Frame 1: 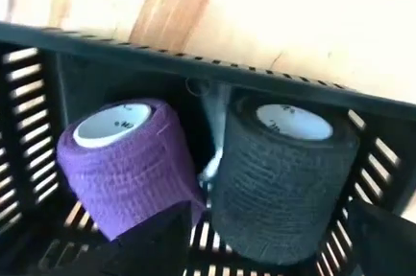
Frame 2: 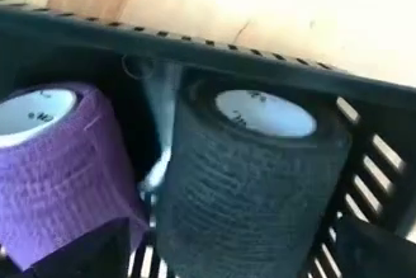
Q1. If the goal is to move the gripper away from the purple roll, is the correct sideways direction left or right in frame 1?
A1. right

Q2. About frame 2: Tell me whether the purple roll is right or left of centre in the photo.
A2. left

